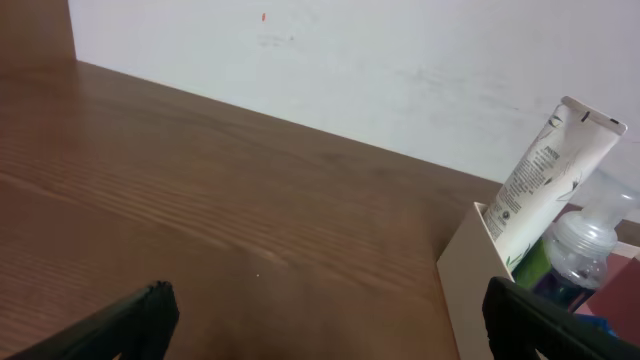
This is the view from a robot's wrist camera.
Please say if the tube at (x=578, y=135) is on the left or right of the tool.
Right.
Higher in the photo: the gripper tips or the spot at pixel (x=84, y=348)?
The gripper tips.
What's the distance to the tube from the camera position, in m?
About 0.248 metres.
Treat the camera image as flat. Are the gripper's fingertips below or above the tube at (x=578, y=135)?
Below.
